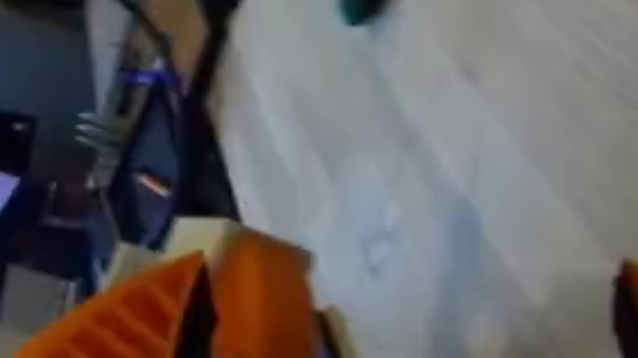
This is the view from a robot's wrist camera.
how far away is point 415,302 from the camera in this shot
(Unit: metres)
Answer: Roughly 0.462 metres.
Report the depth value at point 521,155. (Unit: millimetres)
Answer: 398 millimetres.
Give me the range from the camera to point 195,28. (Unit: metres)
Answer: I'd say 1.540 metres.
